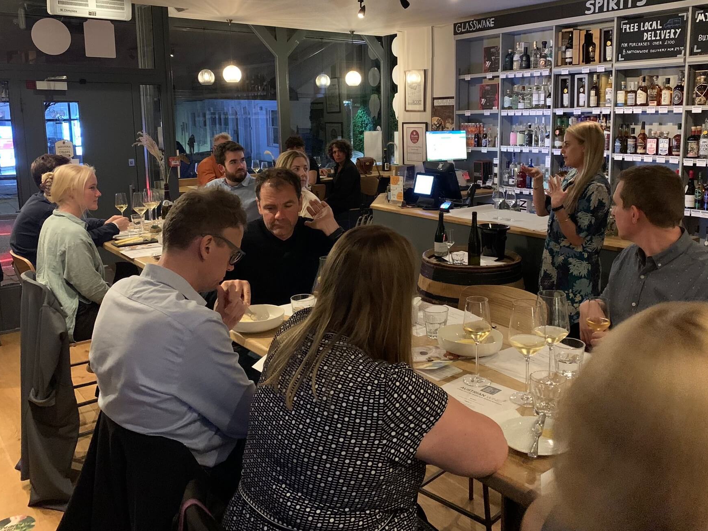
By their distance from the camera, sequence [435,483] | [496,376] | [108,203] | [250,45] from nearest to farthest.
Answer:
[496,376], [435,483], [108,203], [250,45]

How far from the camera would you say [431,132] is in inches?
287

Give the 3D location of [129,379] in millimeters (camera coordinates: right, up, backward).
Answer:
(-592, -302, -1677)

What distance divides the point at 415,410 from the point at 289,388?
0.92 feet

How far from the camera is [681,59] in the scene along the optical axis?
554 cm

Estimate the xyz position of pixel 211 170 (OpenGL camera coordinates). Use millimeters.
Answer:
(-1591, 1057, -7088)

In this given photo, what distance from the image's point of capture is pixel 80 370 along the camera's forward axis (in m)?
4.85

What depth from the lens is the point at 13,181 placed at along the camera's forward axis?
19.7 ft

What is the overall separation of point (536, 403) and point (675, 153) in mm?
5034

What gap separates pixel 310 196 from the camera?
15.8 feet

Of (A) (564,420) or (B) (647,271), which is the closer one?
(A) (564,420)

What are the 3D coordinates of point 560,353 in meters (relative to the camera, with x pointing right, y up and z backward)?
(0.63, -0.27, -1.92)

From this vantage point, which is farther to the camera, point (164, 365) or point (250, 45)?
point (250, 45)

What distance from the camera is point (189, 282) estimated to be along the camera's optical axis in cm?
201

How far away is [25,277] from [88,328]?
972mm

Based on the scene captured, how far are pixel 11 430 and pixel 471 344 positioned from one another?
3.14 metres

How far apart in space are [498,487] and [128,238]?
4081 millimetres

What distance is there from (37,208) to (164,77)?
2754 millimetres

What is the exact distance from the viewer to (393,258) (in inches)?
59.2

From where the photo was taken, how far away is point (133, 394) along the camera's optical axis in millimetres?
1673

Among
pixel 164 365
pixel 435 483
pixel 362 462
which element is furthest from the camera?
pixel 435 483

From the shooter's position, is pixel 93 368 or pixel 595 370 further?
pixel 93 368

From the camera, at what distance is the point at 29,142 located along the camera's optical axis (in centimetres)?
601
